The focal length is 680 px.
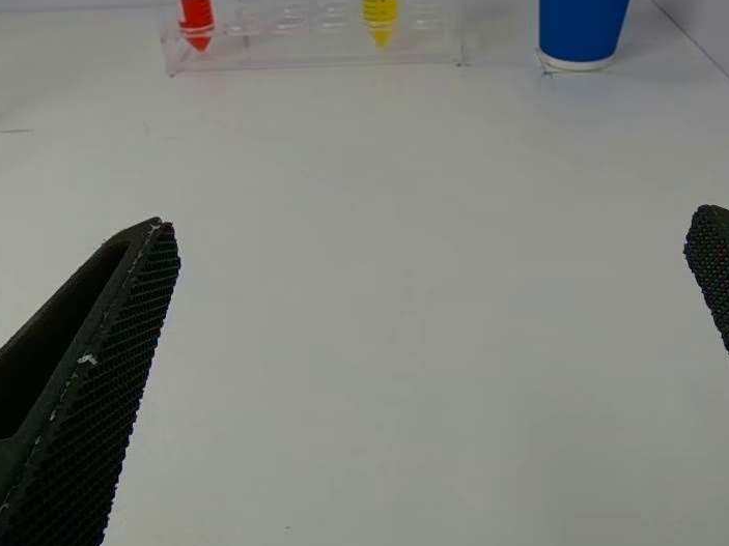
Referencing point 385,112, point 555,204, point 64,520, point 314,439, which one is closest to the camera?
point 64,520

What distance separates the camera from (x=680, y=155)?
412 millimetres

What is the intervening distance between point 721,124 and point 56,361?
1.504 ft

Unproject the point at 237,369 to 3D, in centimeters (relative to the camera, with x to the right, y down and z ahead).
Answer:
(-5.4, 4.2, 29.3)

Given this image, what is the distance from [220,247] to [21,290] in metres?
0.100

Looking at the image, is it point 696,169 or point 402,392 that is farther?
point 696,169

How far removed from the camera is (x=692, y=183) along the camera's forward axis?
387 millimetres

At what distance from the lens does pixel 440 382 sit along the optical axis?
281 mm

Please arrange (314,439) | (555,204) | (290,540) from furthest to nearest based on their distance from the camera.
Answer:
(555,204) → (314,439) → (290,540)

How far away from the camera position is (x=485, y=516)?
23.3cm

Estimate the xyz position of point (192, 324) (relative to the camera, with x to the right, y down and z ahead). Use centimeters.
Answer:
(-8.0, 2.4, 31.5)

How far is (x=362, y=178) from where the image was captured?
408 mm

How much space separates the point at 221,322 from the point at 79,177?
0.178 meters

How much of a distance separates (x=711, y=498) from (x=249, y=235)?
0.814ft

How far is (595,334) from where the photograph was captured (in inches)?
11.71

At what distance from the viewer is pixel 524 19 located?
608 mm

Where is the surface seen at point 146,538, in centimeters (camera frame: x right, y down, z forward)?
(-7.5, 9.1, 23.4)

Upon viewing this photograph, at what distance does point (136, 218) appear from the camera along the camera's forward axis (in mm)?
385

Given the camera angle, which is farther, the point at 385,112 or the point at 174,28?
the point at 174,28

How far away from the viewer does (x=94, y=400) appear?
0.298 feet

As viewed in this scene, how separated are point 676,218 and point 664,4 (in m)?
0.344

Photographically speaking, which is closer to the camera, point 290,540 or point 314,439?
point 290,540

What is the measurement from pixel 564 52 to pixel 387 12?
5.44 inches
